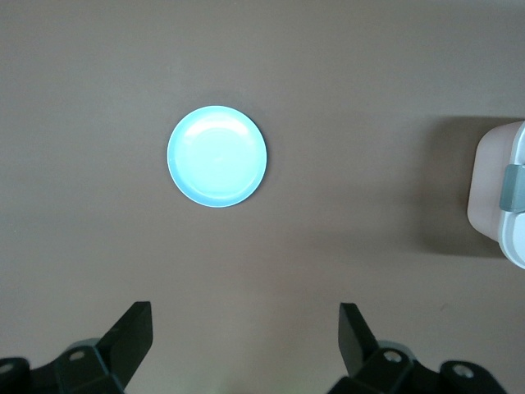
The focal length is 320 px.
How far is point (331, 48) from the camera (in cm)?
55.8
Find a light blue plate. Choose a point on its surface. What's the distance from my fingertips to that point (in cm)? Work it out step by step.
Where the fingertips would meet: pixel (245, 320), depth ≈ 16.4 cm
Light blue plate: pixel (216, 145), depth ≈ 59.0 cm
Forward = object depth - fingertip depth = 59.0 - 16.4 = 42.6 cm
Right of the fingertips ≈ -8.0 cm
Down from the fingertips ≈ -16.4 cm
Total distance = √(forward² + right² + down²) = √(42.6² + (-8.0)² + (-16.4)²) = 46.3 cm
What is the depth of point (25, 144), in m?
0.618
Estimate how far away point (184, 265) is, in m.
0.640
